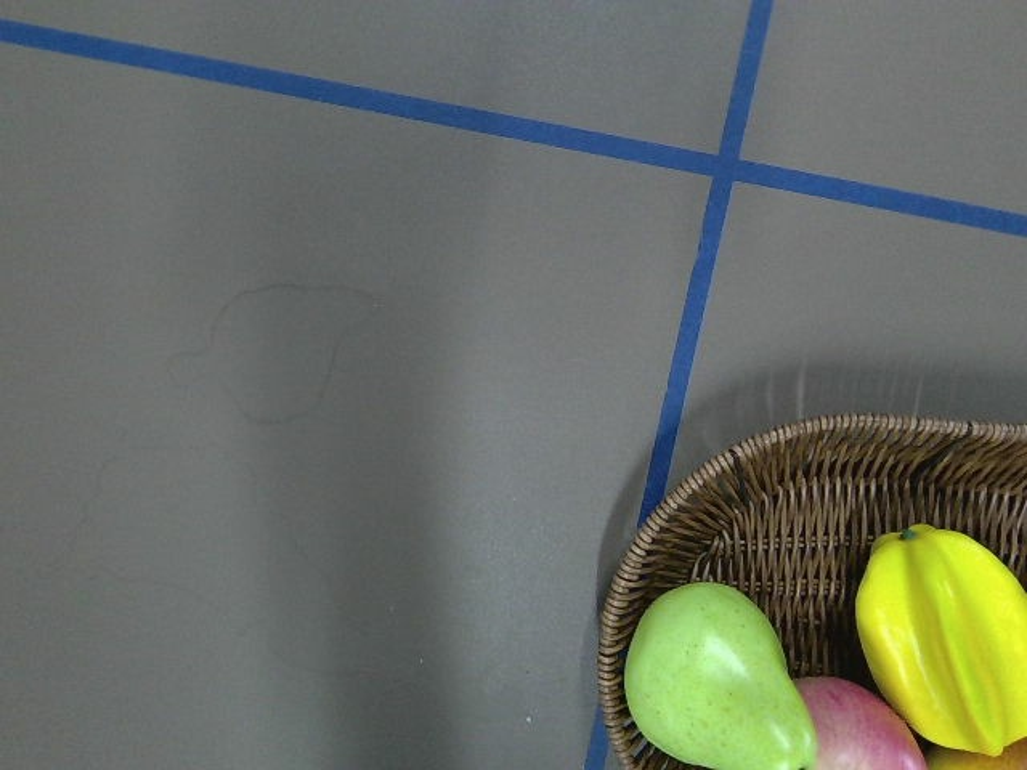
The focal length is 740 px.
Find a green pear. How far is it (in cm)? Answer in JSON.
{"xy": [716, 682], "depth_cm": 30.5}
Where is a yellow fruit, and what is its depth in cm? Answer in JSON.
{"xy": [945, 640], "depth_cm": 31.5}
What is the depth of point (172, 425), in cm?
37.1
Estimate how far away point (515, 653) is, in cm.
38.3
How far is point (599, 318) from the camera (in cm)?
36.3
